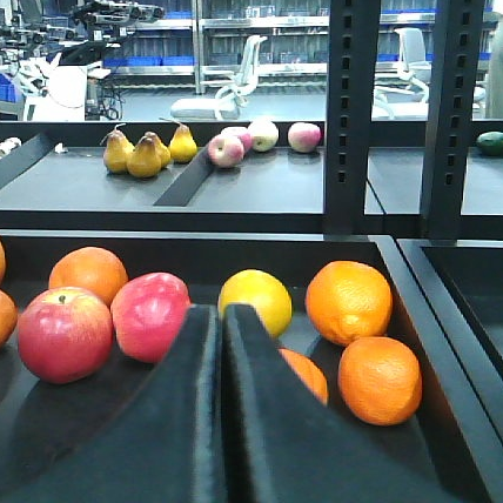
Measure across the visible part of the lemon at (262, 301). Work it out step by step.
Real size ≈ 8.2 cm
Edges: (223, 284), (292, 314)
Size in pixels = √((292 − 223)² + (314 − 284)²) = 75 px
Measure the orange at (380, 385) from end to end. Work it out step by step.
Real size ≈ 7.4 cm
Edges: (380, 336), (380, 424)
Size in pixels = 424 − 336 = 88 px
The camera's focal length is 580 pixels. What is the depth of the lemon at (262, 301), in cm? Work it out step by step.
Distance from the camera = focal length × real size / size in pixels = 580 × 8.2 / 75 = 63.4 cm
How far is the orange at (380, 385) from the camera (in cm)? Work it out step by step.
Distance from the camera = focal length × real size / size in pixels = 580 × 7.4 / 88 = 48.8 cm
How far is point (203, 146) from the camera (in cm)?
151.6
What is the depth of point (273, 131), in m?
1.456
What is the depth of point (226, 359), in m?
0.100
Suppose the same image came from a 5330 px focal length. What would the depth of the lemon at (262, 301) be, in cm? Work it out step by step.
Distance from the camera = focal length × real size / size in pixels = 5330 × 8.2 / 75 = 582.7 cm
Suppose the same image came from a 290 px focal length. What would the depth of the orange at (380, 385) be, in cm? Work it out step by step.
Distance from the camera = focal length × real size / size in pixels = 290 × 7.4 / 88 = 24.4 cm
